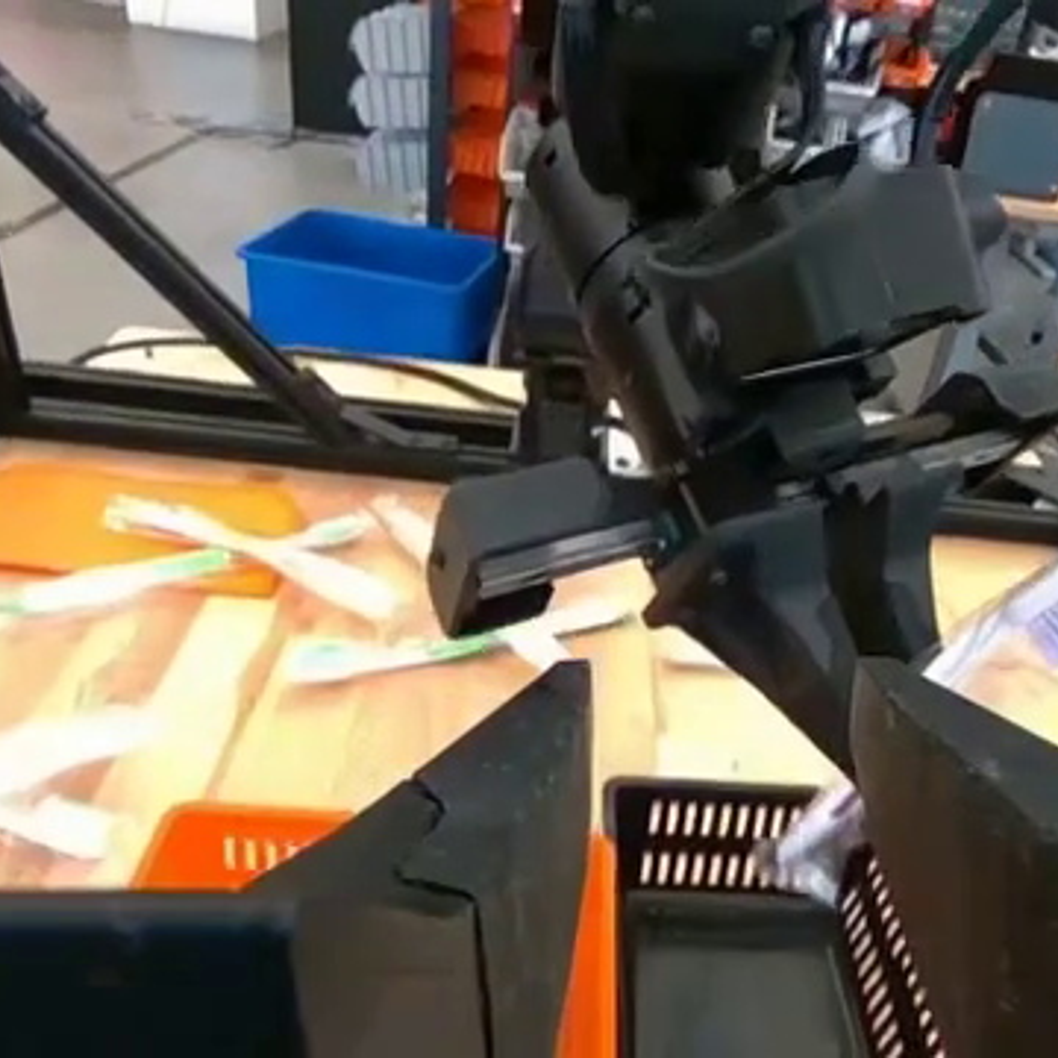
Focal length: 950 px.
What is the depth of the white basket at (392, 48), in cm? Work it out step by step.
Real size ≈ 20.4 cm
Edges: (351, 39), (427, 39)
Apparent size = 427 - 351 = 76 px
Depth = focal length × real size / apparent size = 950 × 20.4 / 76 = 255.0 cm
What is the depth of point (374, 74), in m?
2.479
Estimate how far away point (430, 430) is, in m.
0.648
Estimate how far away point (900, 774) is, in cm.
9.0
